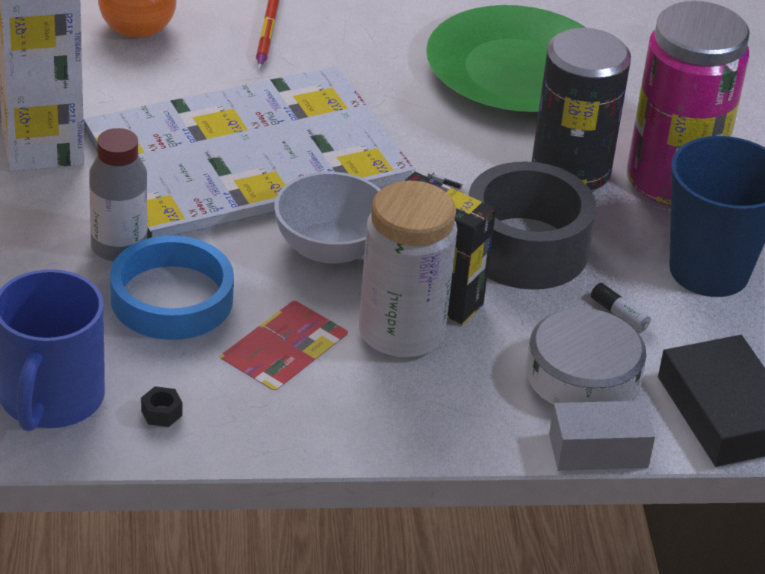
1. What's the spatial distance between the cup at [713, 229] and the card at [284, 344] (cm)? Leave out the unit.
33
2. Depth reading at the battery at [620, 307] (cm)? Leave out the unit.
165
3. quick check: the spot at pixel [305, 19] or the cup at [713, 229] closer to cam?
cup at [713, 229]
